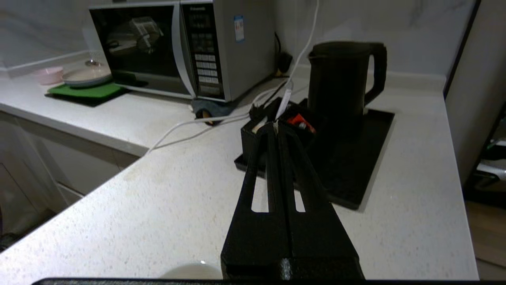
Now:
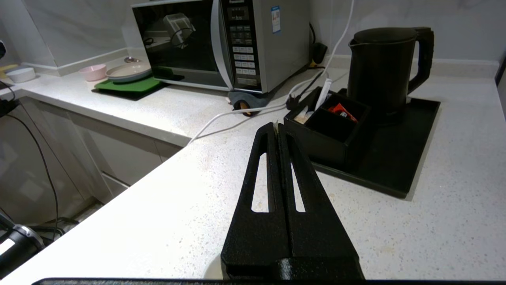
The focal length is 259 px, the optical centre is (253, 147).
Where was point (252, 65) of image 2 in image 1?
[214, 73]
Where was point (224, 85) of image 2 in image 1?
[187, 93]
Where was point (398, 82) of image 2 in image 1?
[355, 94]
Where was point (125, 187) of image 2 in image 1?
[80, 197]
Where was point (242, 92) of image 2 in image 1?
[205, 100]
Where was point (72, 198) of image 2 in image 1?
[23, 211]
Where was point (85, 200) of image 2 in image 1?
[40, 213]
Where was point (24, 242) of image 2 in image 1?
out of view
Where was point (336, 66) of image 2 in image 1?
[300, 76]
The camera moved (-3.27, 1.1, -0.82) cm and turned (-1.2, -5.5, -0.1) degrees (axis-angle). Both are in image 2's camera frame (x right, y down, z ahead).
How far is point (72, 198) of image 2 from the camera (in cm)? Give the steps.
Same point in image 1: (23, 211)
Lens distortion: small
With the camera's turn undone = (23, 211) rotated by (1.2, 5.5, 0.1) degrees = (65, 200)
Parallax in x = 65 − 72 = -7 px, too small to triangulate
Estimated depth ≈ 150.3 cm
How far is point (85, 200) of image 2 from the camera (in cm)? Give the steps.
Same point in image 1: (40, 213)
Lens distortion: small
With the camera's turn undone = (40, 213) rotated by (1.2, 5.5, 0.1) degrees = (80, 203)
Parallax in x = 80 − 85 = -5 px, too small to triangulate
Estimated depth ≈ 156.8 cm
